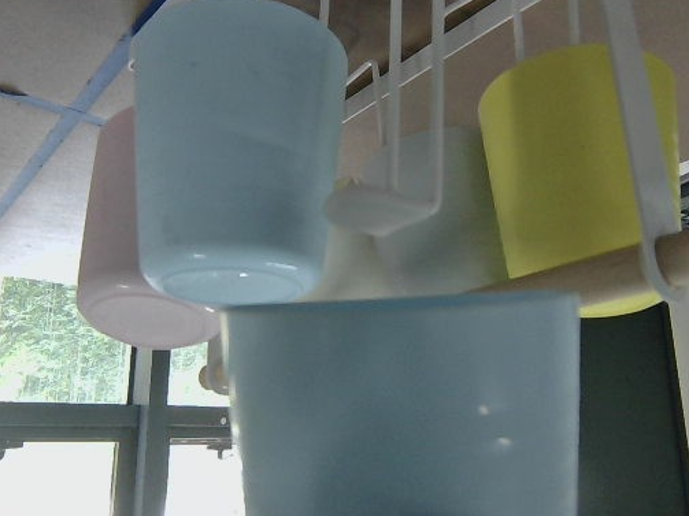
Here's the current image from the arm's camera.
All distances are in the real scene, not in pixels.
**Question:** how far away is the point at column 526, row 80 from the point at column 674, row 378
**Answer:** Around 404 mm

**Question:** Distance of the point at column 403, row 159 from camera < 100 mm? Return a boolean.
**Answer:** False

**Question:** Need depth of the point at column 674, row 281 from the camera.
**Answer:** Around 159 mm

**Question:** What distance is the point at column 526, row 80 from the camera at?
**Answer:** Around 227 mm

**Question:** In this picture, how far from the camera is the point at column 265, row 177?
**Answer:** Around 181 mm

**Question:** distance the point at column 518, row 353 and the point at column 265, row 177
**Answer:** Around 93 mm

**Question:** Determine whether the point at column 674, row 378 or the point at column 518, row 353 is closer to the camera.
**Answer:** The point at column 518, row 353

